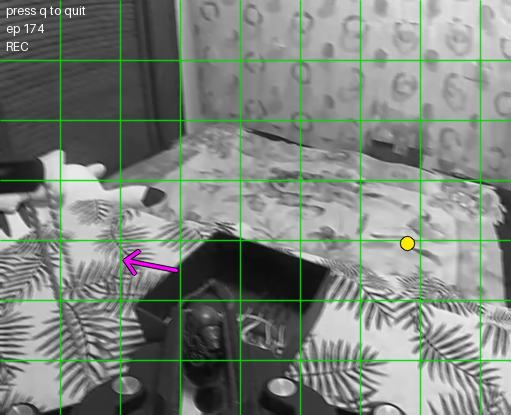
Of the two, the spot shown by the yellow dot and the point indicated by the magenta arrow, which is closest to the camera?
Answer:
The point indicated by the magenta arrow.
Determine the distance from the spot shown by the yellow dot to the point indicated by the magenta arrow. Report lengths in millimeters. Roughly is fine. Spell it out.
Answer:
Seven hundred ninety-six millimetres.
